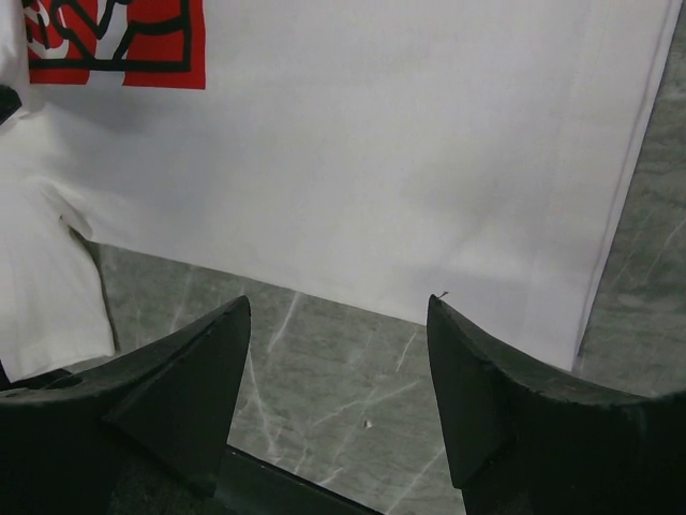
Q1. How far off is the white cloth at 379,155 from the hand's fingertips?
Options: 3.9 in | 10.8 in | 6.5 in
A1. 3.9 in

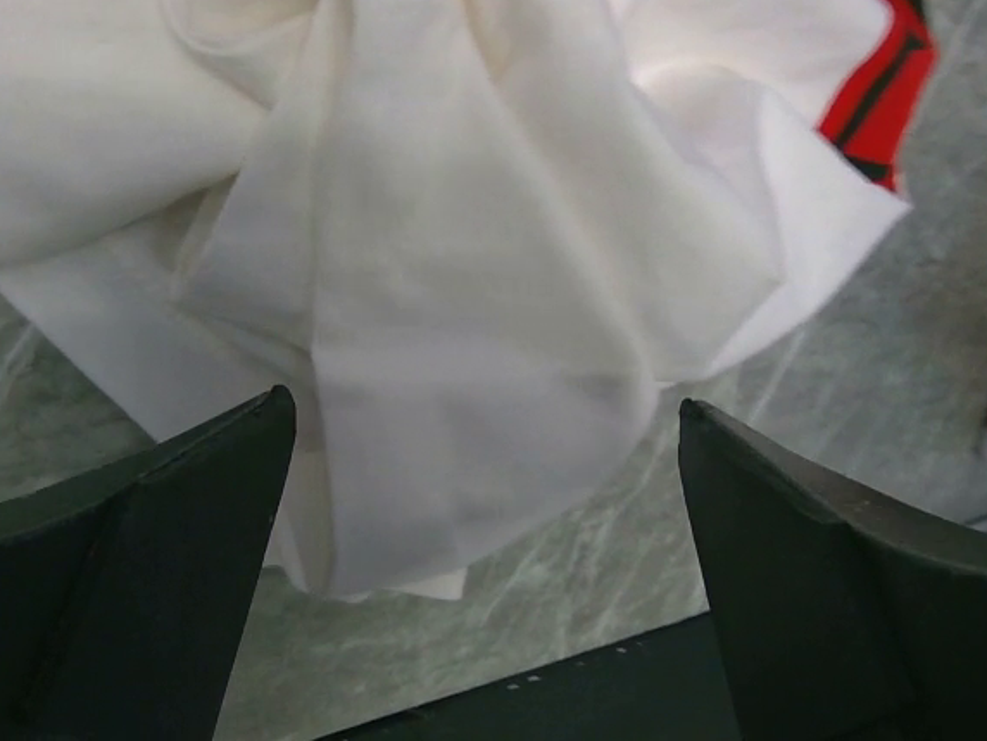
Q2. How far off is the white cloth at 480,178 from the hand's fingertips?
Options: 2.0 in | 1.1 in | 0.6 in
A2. 2.0 in

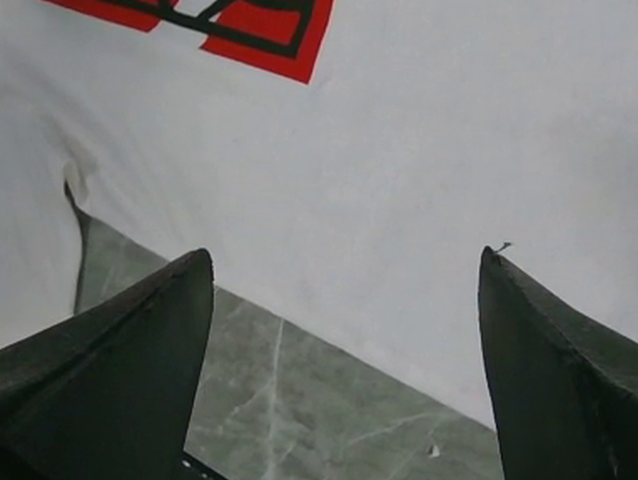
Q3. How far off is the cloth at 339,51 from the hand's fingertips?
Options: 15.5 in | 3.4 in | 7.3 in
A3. 7.3 in

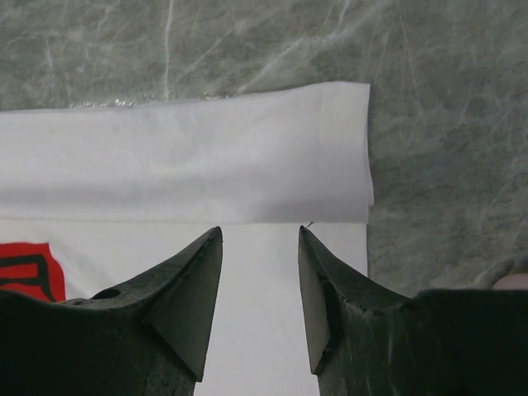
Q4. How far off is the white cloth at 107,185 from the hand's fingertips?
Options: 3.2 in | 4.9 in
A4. 4.9 in

